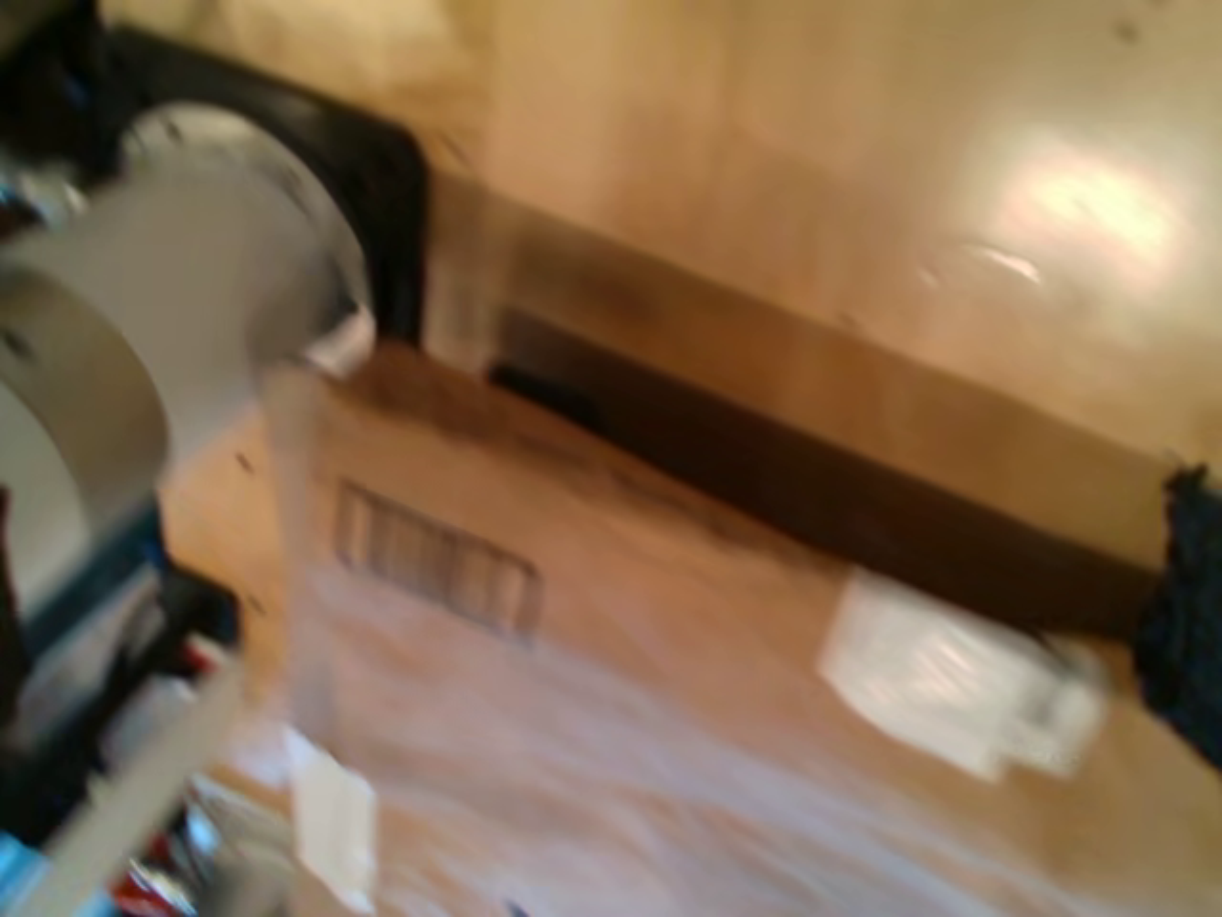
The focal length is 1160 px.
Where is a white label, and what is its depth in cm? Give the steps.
Position in the image: (946, 677)
Endpoints: (827, 638), (1092, 738)
Apparent size = sqrt((1092 - 827)^2 + (738 - 638)^2) = 283 px
Actual size ≈ 8.5 cm
Depth = focal length * actual size / apparent size = 1160 * 8.5 / 283 = 34.8 cm
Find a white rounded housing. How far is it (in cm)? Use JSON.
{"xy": [153, 325], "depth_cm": 38.5}
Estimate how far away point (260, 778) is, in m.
0.741
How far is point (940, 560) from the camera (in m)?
0.445
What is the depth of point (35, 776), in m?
0.579
